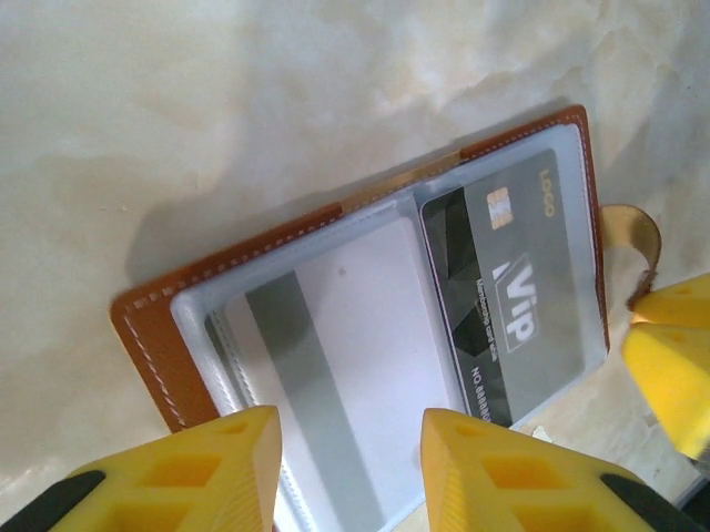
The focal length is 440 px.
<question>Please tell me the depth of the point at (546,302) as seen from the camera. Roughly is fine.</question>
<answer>Approximately 147 mm.</answer>
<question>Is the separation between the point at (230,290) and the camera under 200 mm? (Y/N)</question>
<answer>Y.</answer>
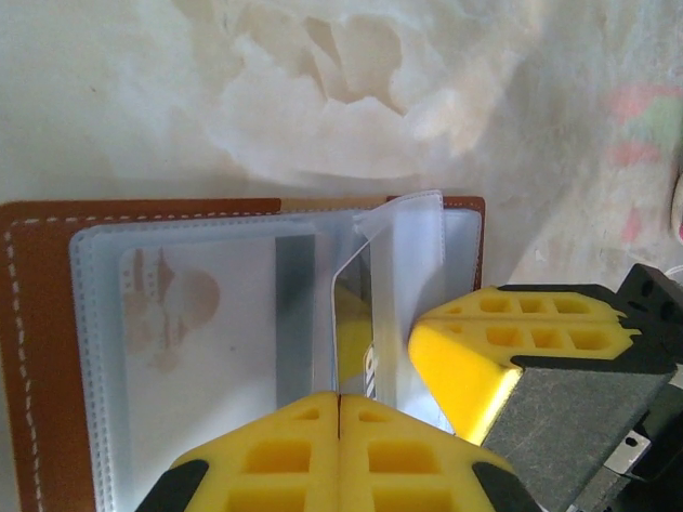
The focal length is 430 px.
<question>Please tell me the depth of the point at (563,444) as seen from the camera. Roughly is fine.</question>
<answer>Approximately 119 mm.</answer>
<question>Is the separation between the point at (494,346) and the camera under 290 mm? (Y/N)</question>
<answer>Y.</answer>
